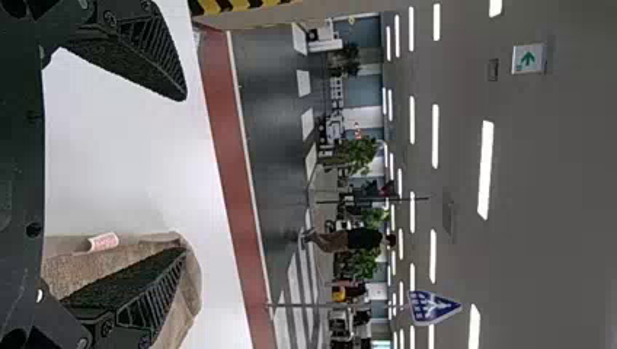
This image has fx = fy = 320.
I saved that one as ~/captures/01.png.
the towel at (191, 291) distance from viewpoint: 0.41 m
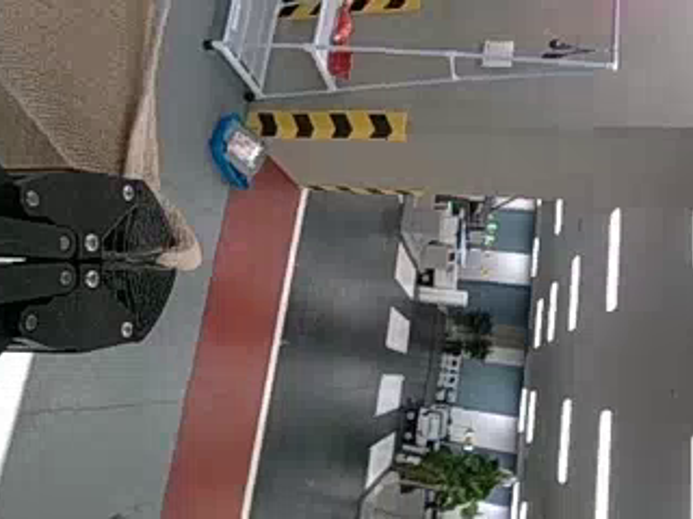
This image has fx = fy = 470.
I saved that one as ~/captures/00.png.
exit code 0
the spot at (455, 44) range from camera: 2.10 m
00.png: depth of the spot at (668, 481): 3.66 m
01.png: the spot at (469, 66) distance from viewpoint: 4.35 m
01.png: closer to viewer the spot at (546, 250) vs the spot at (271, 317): the spot at (546, 250)
